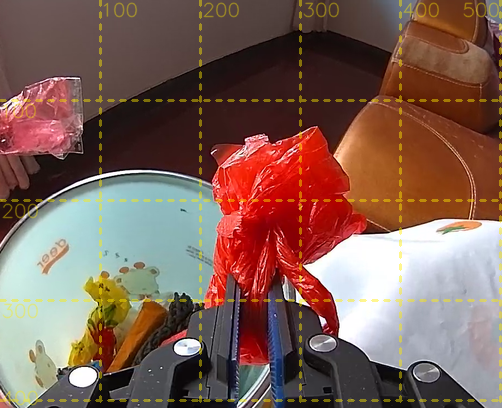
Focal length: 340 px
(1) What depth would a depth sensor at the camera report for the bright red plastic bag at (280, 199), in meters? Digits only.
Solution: 0.117
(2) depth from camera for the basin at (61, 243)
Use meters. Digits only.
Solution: 0.270
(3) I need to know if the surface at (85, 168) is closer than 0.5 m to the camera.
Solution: Nope
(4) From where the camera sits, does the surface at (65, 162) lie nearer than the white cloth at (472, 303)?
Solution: Nope
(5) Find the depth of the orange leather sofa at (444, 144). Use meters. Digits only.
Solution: 0.796
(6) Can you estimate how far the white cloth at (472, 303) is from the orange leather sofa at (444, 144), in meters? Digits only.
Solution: 0.733
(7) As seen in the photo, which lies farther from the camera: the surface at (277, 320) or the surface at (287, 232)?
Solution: surface at (287, 232)
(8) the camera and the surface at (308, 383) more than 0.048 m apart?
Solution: Yep
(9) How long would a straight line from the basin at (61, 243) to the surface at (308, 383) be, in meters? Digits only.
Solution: 0.272
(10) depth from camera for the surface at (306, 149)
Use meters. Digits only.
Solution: 0.123
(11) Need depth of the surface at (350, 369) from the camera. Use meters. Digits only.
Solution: 0.068
